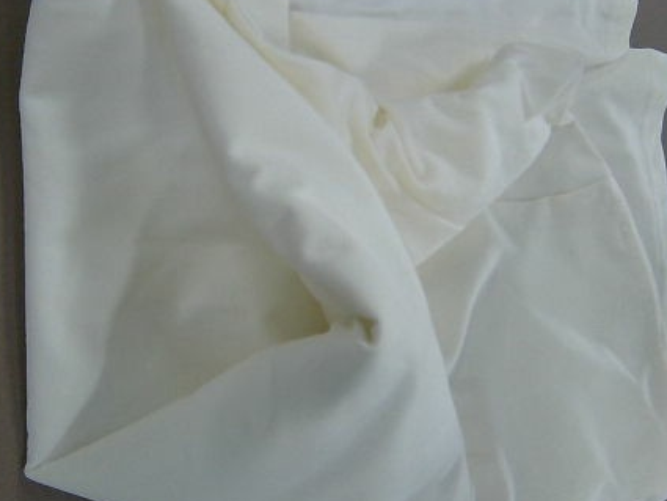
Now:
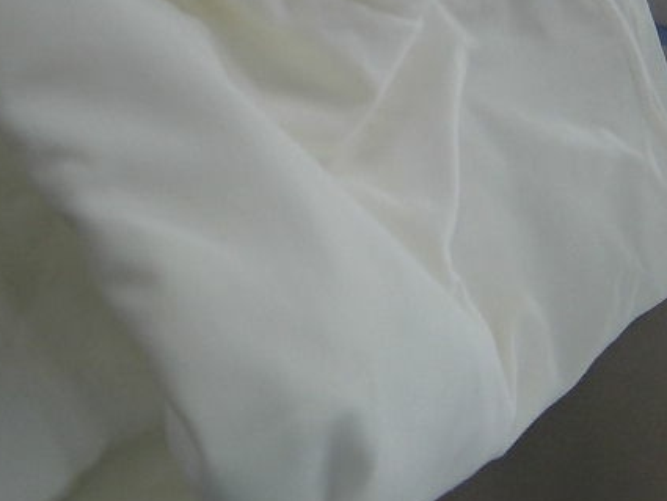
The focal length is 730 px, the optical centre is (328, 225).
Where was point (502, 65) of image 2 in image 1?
[530, 272]
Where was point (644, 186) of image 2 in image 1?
[631, 406]
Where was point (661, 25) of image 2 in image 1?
out of view
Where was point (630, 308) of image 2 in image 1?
out of view
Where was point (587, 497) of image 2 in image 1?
out of view
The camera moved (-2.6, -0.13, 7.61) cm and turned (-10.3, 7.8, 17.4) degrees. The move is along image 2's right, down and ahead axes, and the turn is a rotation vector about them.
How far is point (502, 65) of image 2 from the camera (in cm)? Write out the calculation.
In image 1: (530, 272)
Lens distortion: small
Without the rotation = (530, 272) rotated by (10.3, -7.8, -17.4) degrees = (414, 96)
Parallax in x = 414 - 502 = -88 px
Pixels from centre = 414 - 328 = 86 px
Depth = (focal length * move right - pixels from centre * move ahead) / parallax = (730 * (-2.6) - 86 * 7.61) / (-88) = (-1898 - 654.46) / (-88) = -2552.46 / (-88) = 29.0 cm
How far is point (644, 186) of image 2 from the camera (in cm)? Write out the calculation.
In image 1: (631, 406)
Lens distortion: small
Without the rotation = (631, 406) rotated by (10.3, -7.8, -17.4) degrees = (535, 190)
Parallax in x = 535 - 644 = -109 px
Pixels from centre = 535 - 328 = 207 px
Depth = (focal length * move right - pixels from centre * move ahead) / parallax = (730 * (-2.6) - 207 * 7.61) / (-109) = (-1898 - 1575.27) / (-109) = -3473.27 / (-109) = 31.9 cm
